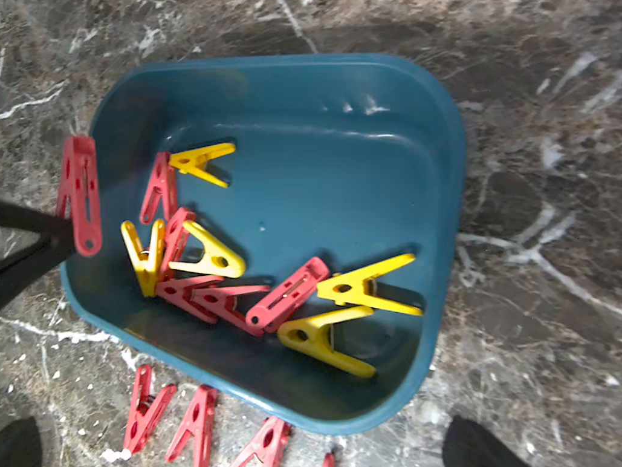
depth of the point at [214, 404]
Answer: 27.9 centimeters
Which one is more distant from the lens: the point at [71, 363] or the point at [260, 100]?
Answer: The point at [71, 363]
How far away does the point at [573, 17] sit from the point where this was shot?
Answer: 23.5 centimeters
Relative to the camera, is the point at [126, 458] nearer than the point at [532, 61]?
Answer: No
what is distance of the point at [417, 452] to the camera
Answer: 23.4 centimeters
